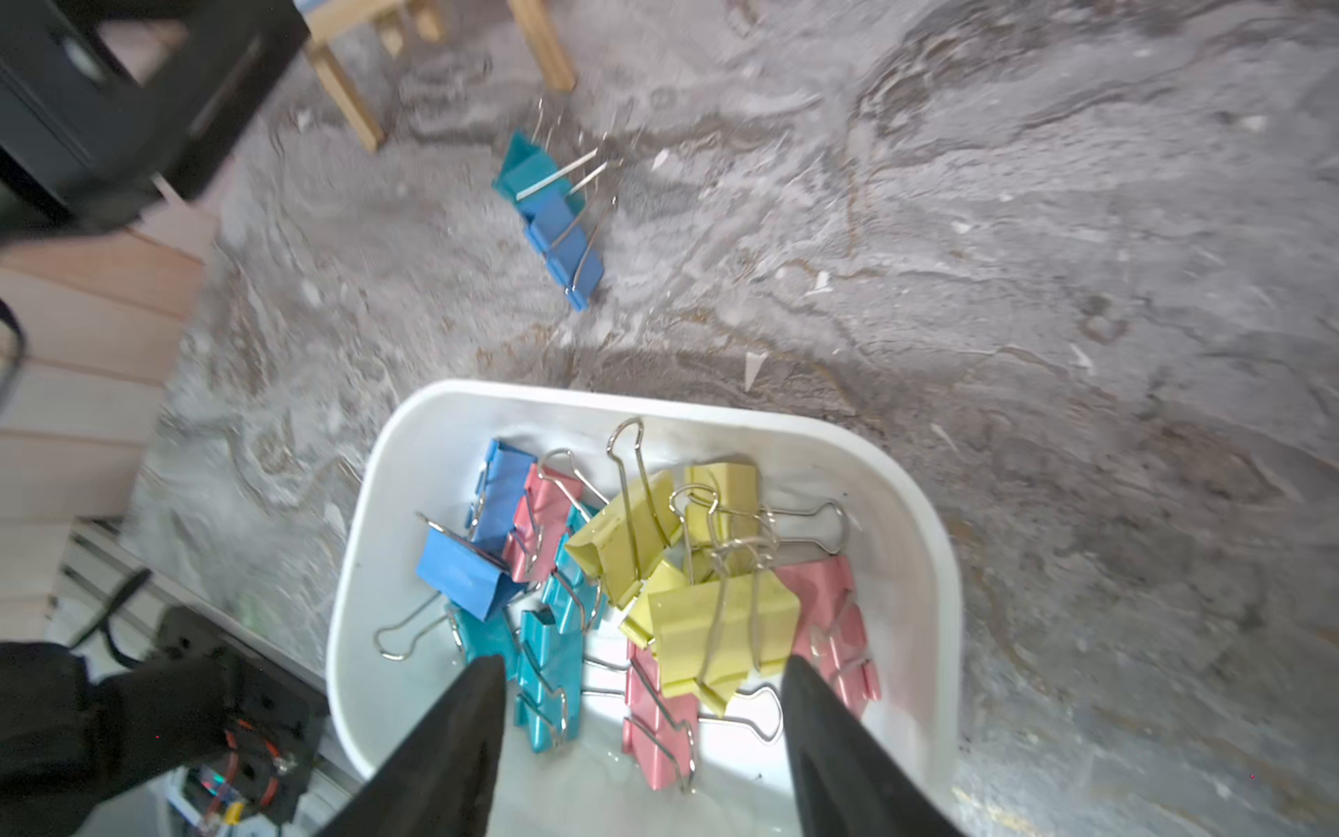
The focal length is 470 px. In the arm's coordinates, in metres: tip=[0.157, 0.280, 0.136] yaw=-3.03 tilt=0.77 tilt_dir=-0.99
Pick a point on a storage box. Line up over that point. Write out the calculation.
Storage box: at (392, 450)
Spot straight below the gripper: (735, 613)
Offset right in the picture ≈ -0.164 m
Offset up in the picture ≈ 0.061 m
Picture right, in the arm's axes = (cos(yaw), sin(yaw)) = (cos(-3.03), sin(-3.03)) = (-0.994, -0.111)
Picture up, in the arm's axes = (-sin(yaw), cos(yaw)) = (0.111, -0.994)
Move = offset right × picture right + offset up × picture up = -0.164 × (-0.994, -0.111) + 0.061 × (0.111, -0.994) = (0.170, -0.042) m
Target = tip + move = (0.157, 0.280) + (0.170, -0.042) = (0.327, 0.238) m
Length of the move = √(0.170² + (-0.042)²) = 0.175 m
Already lined up (within 0.02 m)? 0.175 ≥ 0.02, so no
